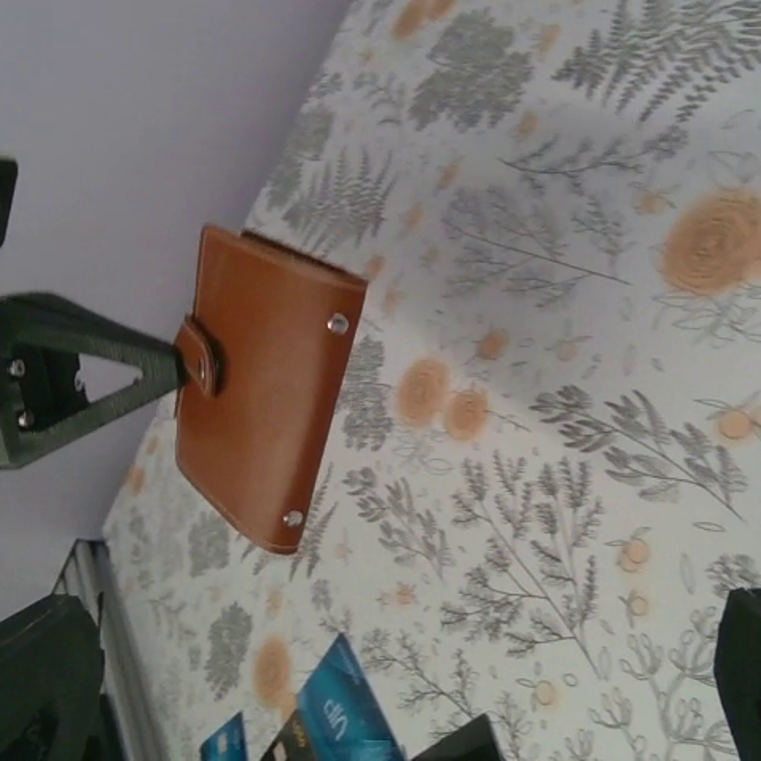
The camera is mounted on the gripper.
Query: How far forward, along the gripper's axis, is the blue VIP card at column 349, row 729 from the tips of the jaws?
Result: Roughly 16.9 centimeters
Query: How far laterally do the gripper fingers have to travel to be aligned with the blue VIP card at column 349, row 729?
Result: 3.3 centimeters left
